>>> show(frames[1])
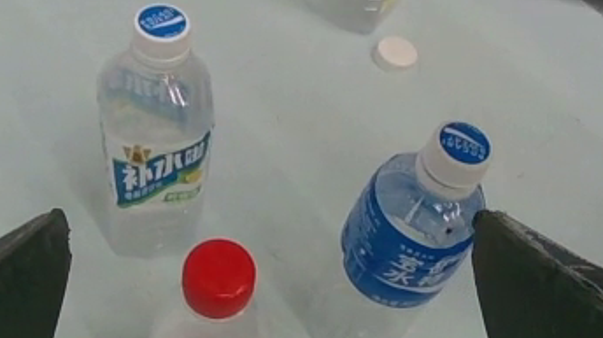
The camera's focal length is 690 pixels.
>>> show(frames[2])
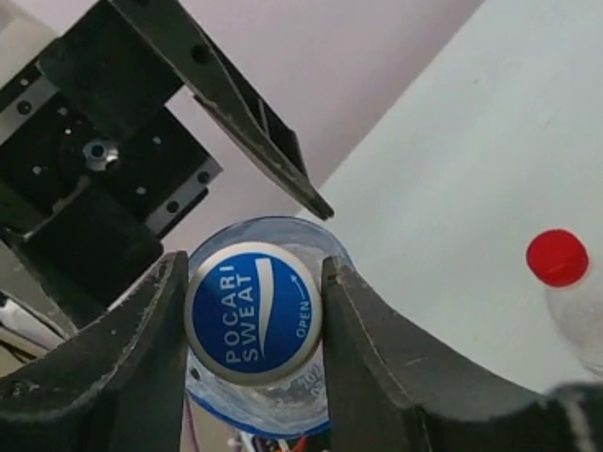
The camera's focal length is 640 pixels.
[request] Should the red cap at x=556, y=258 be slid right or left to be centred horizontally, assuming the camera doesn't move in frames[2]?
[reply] left
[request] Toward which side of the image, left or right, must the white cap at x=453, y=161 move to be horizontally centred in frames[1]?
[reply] left
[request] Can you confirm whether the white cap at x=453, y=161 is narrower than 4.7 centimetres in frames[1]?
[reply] yes
